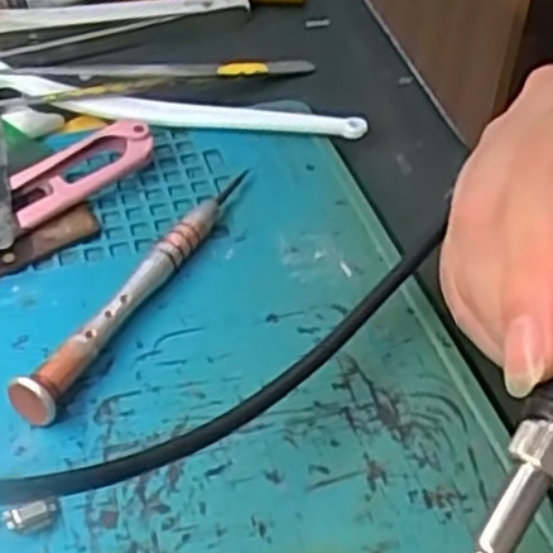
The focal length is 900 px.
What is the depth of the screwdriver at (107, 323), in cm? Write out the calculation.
Edges: (248, 174), (14, 409)
Physical size parallel to the image plane ≈ 9.6 cm
Apparent size = √((248 - 14)² + (409 - 174)²) = 332 px
Distance = focal length · physical size / apparent size = 900 · 9.6 / 332 = 26.0 cm
